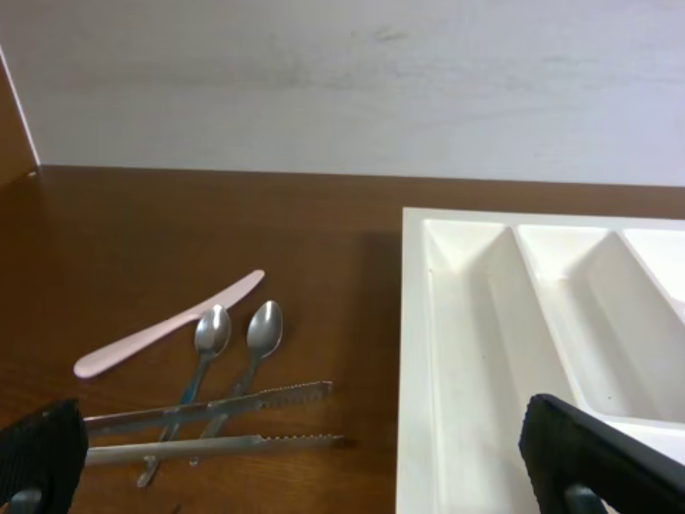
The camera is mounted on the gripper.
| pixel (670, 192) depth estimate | 56.8 centimetres |
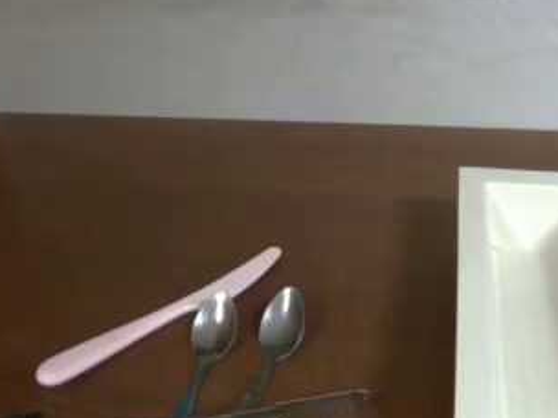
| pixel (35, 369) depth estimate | 35.8 centimetres |
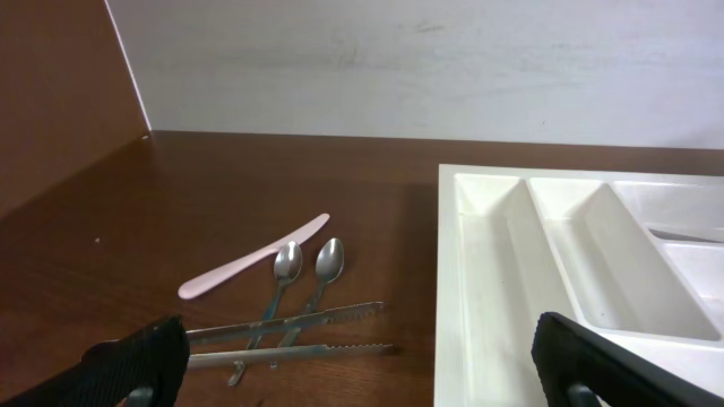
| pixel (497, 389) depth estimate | 25.8 centimetres |
